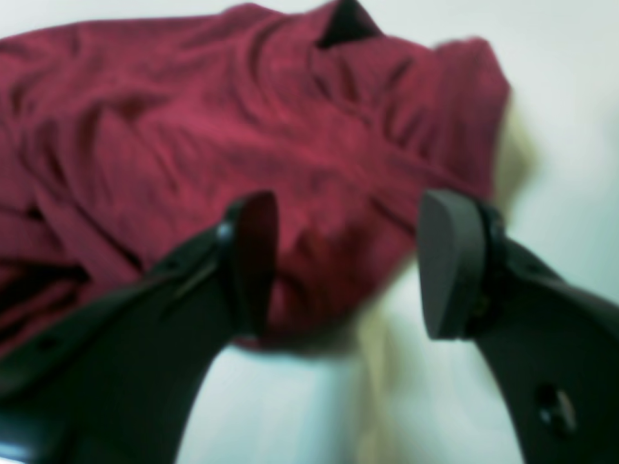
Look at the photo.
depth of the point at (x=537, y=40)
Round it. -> 16 cm
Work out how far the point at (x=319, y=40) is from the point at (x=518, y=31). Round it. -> 10 cm
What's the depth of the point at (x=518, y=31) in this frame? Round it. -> 16 cm
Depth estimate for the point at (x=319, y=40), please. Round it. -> 17 cm
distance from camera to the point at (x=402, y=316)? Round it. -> 13 cm
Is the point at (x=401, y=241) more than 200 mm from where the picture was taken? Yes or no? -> no
